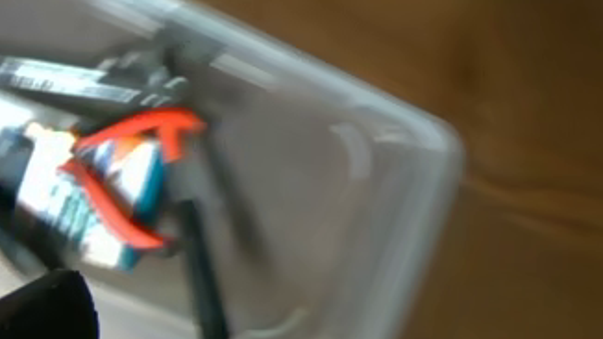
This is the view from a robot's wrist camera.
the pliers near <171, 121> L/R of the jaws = left
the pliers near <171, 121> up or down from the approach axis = down
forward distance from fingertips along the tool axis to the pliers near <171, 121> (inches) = 9.1
